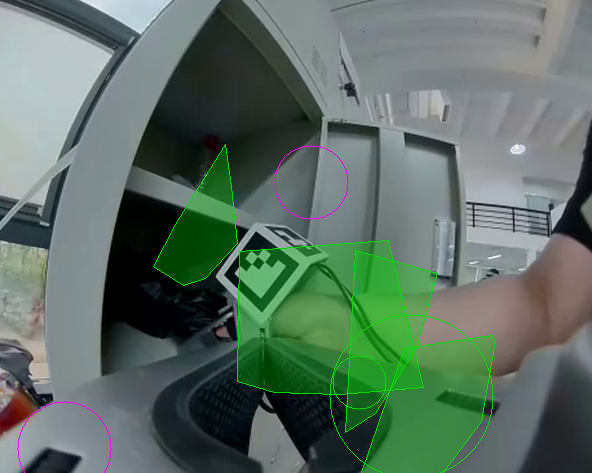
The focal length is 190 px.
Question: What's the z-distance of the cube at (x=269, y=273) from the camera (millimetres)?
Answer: Looks like 168 mm.

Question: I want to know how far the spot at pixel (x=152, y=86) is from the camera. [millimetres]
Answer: Close to 79 mm.

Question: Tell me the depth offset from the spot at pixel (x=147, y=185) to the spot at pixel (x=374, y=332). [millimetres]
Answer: By about 55 mm.

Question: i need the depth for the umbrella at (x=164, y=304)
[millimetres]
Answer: The camera is 205 mm from the umbrella at (x=164, y=304).

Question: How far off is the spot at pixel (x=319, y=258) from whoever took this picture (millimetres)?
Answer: About 190 mm.

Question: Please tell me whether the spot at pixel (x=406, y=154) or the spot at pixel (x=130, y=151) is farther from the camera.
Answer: The spot at pixel (x=406, y=154) lies farther out.

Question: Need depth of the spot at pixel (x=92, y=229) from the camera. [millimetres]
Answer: Approximately 62 mm.

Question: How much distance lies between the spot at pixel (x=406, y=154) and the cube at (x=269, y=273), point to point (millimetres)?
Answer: I'd say 315 mm.

